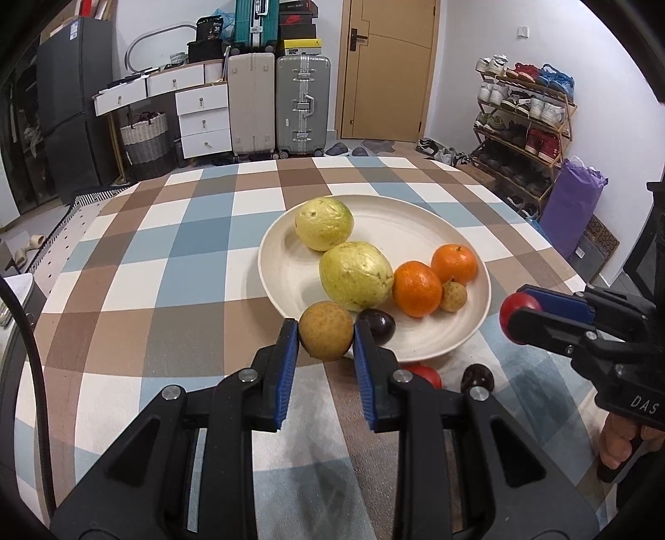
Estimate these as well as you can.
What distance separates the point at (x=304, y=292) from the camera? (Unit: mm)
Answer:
241 mm
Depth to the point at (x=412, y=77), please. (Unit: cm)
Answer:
210.5 cm
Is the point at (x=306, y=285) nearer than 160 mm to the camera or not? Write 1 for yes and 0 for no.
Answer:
0
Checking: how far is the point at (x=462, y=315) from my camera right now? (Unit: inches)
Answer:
8.7 in
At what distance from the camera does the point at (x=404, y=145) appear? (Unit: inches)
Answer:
102.3 in
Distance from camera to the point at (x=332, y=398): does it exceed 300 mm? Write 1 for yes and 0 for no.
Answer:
0
